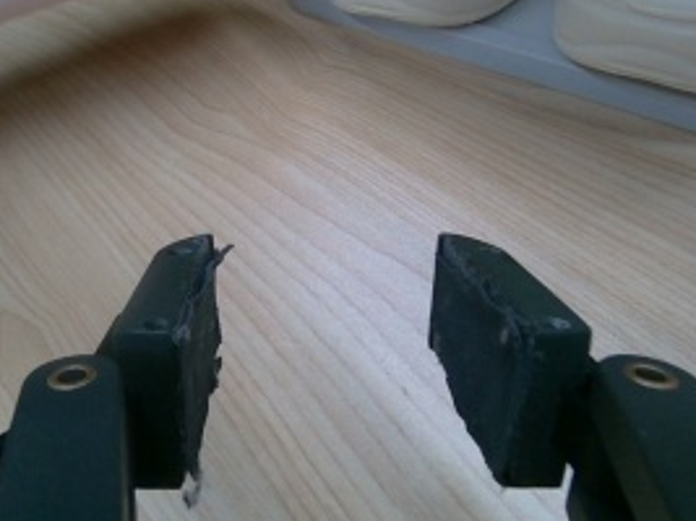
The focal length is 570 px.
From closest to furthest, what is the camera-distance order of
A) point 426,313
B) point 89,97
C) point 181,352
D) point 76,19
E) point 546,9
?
1. point 181,352
2. point 426,313
3. point 546,9
4. point 89,97
5. point 76,19

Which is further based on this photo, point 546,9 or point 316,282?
point 546,9

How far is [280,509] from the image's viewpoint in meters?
0.164

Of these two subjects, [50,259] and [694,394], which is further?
[50,259]

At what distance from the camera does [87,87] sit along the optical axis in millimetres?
289

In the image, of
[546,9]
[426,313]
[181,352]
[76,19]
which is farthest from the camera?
[76,19]

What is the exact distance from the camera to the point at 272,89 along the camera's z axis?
0.256 metres

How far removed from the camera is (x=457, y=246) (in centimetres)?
9.8

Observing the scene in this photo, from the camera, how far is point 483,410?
85mm

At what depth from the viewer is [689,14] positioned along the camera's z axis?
0.530ft

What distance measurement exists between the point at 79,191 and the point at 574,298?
209 millimetres

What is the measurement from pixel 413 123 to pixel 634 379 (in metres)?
0.170

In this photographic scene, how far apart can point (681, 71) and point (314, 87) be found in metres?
0.136

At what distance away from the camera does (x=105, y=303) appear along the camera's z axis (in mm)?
214

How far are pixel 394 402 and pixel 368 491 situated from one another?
26mm

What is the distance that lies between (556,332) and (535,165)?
0.145 meters

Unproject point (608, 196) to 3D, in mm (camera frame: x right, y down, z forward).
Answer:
(84, -21, 194)

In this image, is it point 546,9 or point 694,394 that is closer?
point 694,394

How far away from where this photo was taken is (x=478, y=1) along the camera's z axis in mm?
220

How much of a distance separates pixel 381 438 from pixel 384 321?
37mm

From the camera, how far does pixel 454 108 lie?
8.95 inches

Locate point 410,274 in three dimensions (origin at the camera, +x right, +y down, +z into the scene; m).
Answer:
(0.020, 0.005, 0.194)

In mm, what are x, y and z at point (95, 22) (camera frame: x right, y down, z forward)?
(-151, -143, 321)
